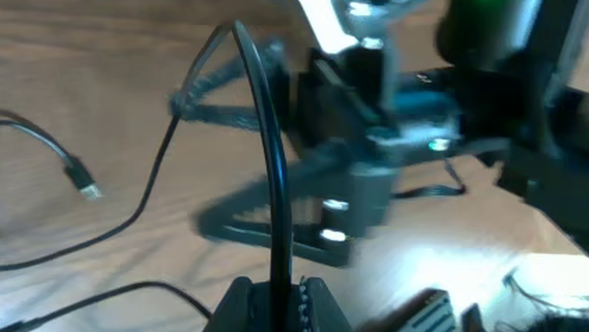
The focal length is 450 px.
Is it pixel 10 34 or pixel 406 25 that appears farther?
pixel 406 25

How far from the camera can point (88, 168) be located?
15.12 inches

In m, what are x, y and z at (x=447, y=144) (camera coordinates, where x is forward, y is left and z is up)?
(0.245, -0.081, 0.012)

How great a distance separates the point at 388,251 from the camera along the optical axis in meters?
0.618

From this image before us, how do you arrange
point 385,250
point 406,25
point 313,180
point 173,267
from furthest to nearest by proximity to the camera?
1. point 406,25
2. point 385,250
3. point 173,267
4. point 313,180

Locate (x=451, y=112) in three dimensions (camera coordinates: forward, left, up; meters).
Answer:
(0.243, -0.083, 0.029)

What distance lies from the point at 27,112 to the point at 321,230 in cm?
27.8

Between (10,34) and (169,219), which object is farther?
(169,219)

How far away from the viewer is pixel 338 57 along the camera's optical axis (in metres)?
0.216

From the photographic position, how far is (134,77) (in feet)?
1.367

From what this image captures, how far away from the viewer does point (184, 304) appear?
430 millimetres

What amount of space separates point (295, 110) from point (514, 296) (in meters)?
0.709

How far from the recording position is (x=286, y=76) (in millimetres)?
285

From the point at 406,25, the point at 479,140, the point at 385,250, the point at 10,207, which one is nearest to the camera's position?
the point at 479,140

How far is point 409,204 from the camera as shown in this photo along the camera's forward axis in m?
0.656

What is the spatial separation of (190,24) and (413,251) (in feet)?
1.405

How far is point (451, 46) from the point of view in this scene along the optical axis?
0.793 ft

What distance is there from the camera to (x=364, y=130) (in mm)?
207

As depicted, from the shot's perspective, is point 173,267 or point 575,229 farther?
point 173,267

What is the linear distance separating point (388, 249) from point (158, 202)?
0.330 m

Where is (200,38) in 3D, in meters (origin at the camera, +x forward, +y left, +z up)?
(0.464, 0.099, 0.133)

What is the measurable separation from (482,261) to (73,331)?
2.060ft

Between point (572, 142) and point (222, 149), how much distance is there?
0.323m
